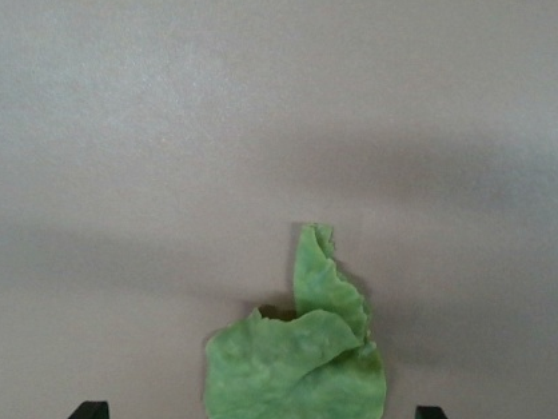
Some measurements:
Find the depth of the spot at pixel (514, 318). 28.3 cm.
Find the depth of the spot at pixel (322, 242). 27.7 cm.
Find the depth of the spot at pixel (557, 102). 26.4 cm.
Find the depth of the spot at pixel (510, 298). 28.1 cm.
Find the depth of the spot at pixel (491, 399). 29.1 cm.
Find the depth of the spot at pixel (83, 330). 29.3 cm.
